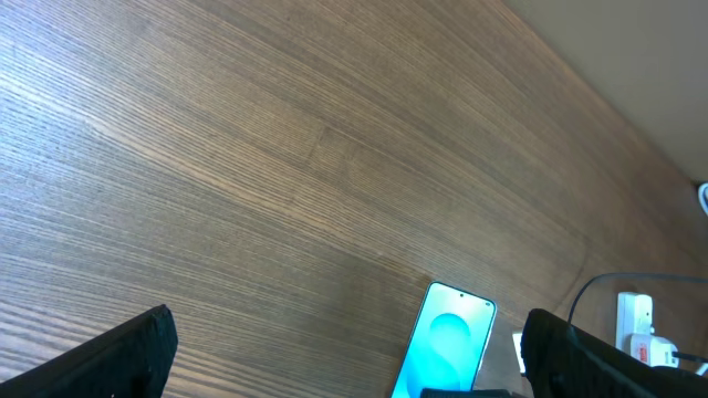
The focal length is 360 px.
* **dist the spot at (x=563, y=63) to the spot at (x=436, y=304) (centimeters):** 41
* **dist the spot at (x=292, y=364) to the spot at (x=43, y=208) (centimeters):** 22
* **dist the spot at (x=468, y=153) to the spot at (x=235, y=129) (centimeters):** 27
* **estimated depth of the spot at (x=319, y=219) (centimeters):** 33
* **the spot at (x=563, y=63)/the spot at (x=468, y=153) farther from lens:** spot at (x=563, y=63)
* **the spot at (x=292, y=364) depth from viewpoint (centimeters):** 31
